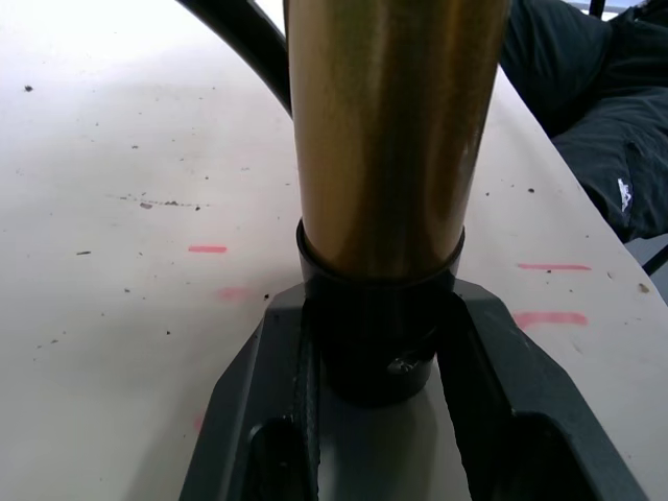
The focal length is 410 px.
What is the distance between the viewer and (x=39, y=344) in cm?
10.1

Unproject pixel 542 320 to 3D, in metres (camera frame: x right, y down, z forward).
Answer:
(0.057, 0.019, 0.113)

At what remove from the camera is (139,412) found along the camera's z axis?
0.090 m

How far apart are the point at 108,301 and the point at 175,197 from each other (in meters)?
0.046

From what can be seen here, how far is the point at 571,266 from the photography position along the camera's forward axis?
0.130 meters

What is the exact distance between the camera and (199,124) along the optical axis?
175 millimetres

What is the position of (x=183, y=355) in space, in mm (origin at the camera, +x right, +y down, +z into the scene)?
(-37, 26, 100)

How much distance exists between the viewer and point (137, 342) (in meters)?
0.102

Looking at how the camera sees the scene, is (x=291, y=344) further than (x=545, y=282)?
No

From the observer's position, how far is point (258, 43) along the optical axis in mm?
70

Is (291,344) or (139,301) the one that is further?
(139,301)

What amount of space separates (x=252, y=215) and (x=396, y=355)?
0.078 metres

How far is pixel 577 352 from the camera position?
0.106 meters

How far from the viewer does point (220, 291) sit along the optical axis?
0.115 m

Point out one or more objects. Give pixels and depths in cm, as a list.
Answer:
- brass cylinder (381, 136): 5.5 cm

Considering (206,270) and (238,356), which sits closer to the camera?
(238,356)

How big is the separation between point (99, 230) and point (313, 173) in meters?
0.100
